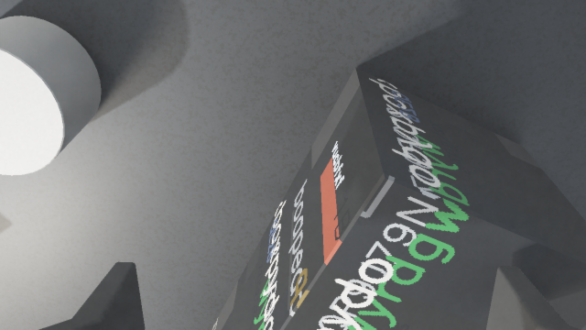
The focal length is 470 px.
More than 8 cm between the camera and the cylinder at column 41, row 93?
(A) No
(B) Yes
(B) Yes
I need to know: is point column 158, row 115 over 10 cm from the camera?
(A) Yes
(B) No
(A) Yes
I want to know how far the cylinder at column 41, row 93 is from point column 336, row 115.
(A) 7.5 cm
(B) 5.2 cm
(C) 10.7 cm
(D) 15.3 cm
(C) 10.7 cm
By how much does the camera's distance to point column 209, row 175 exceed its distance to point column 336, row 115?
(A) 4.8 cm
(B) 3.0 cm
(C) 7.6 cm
(B) 3.0 cm
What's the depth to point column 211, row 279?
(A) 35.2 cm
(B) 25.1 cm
(B) 25.1 cm
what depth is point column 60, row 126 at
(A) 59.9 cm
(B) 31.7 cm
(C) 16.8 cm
(C) 16.8 cm
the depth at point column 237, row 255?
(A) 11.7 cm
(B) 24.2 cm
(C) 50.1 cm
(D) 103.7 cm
(B) 24.2 cm
